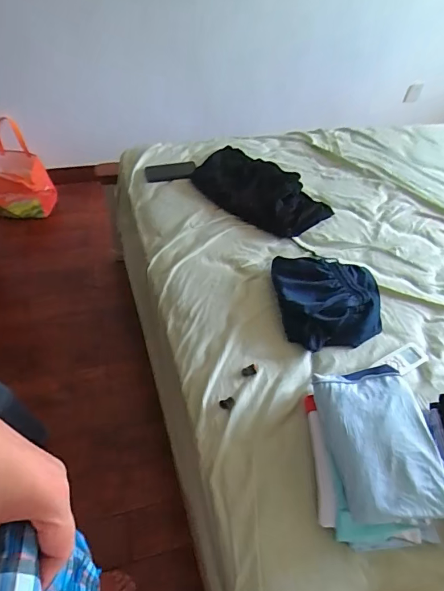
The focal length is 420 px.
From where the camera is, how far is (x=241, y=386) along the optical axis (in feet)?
2.661

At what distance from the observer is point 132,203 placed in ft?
3.819

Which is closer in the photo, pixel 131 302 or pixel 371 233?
pixel 371 233

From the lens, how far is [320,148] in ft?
4.444

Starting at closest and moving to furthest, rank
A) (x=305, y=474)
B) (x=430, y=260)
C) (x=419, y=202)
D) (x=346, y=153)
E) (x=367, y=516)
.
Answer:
(x=367, y=516) < (x=305, y=474) < (x=430, y=260) < (x=419, y=202) < (x=346, y=153)

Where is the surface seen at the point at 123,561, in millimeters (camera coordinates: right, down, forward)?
(-243, 656, 1016)

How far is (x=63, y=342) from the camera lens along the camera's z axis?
4.575ft

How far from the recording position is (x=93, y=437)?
122.0 centimetres

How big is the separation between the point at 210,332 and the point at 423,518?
49.7cm

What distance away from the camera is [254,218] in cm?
111.6

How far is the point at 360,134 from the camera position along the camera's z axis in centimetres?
143.6

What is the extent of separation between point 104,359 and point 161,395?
1.780 feet

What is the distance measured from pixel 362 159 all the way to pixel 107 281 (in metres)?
0.941

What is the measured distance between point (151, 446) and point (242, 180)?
795mm

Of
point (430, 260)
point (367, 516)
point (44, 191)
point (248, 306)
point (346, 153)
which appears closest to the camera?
point (367, 516)

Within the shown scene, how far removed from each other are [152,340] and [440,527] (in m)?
0.631

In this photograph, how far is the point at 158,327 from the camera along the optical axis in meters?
0.928

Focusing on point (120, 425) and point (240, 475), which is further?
point (120, 425)

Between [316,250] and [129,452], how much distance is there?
30.32 inches

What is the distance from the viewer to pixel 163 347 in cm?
91.2

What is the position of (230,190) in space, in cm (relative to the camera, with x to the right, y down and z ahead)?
(2.2, -28.1, 112.9)

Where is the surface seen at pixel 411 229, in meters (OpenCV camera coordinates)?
(0.509, -0.176, 1.142)

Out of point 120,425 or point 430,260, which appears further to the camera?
point 120,425
